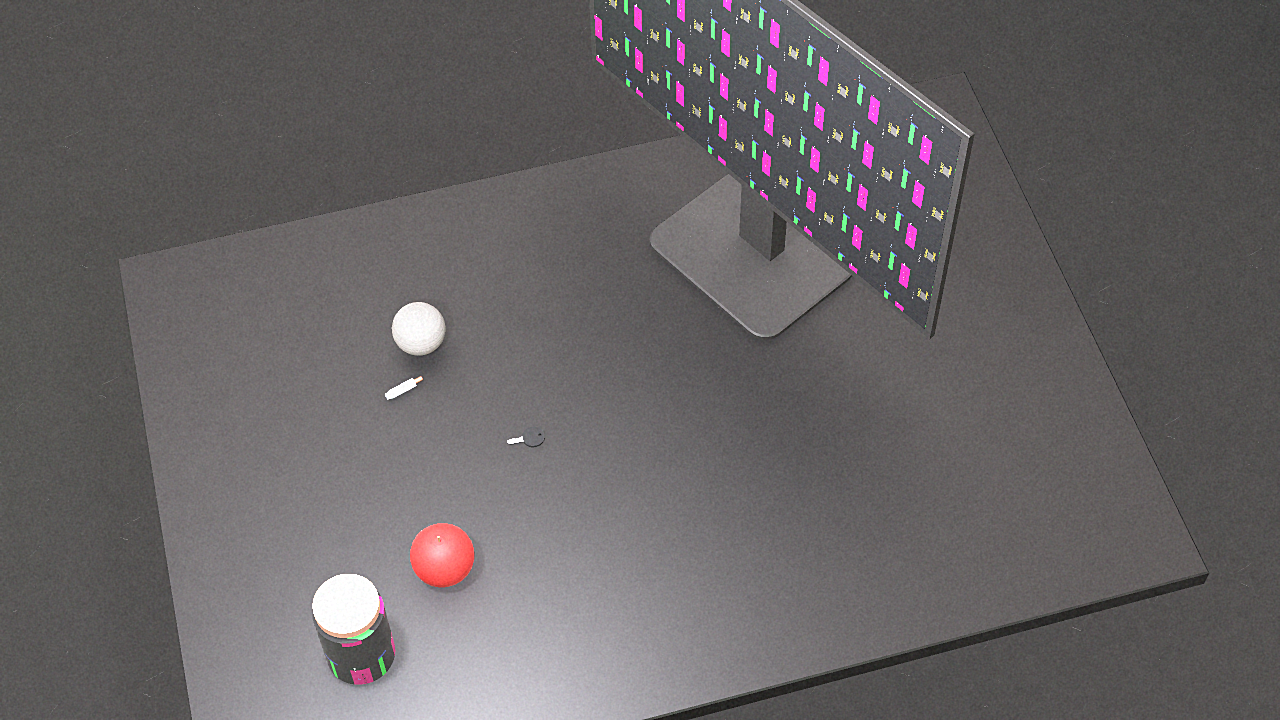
measured depth of the jar at (353, 629) (metres) = 2.03
the key at (530, 437) z-depth (metres) = 2.30
distance between the key at (530, 437) and the surface at (384, 637) (metres) = 0.33
line length the jar at (353, 629) to the monitor at (791, 157) (metres) = 0.71
nearest to cam (the surface at (716, 718)|the monitor at (791, 157)) = monitor at (791, 157)
